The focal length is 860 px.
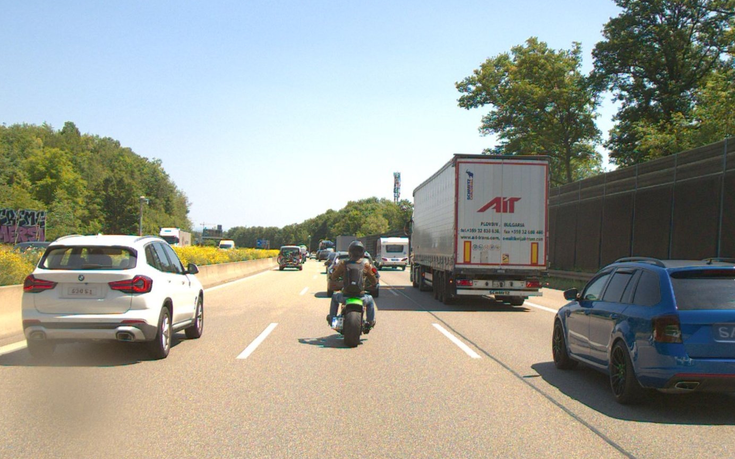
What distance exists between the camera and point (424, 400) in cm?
887

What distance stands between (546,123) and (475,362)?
6719cm

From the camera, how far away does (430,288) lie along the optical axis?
33.4 meters

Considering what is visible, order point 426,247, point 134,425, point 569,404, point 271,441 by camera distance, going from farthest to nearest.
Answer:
point 426,247
point 569,404
point 134,425
point 271,441

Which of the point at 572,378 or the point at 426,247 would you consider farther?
the point at 426,247

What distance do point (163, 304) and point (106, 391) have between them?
8.61ft

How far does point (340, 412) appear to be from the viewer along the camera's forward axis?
26.9 feet

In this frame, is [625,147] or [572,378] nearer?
[572,378]

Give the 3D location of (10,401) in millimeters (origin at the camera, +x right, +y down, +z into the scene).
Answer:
(-3561, 1637, 8575)

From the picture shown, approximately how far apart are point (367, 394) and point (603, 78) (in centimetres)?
6791

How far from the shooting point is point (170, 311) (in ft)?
40.3

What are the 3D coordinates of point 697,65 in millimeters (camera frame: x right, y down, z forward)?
(27766, -13184, 72183)

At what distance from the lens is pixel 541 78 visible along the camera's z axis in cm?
7671

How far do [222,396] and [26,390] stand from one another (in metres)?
2.32

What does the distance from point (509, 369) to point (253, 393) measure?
3775mm

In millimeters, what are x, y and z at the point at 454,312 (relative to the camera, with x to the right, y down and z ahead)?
(2301, 2086, 22473)

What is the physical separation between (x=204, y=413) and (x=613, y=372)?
170 inches

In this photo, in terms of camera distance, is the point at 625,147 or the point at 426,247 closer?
the point at 426,247

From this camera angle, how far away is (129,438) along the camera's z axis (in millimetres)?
7041

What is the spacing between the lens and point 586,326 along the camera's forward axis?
10123 mm

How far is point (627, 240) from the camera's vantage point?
35445 mm

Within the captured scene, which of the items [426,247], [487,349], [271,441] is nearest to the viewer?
[271,441]

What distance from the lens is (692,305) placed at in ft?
25.7
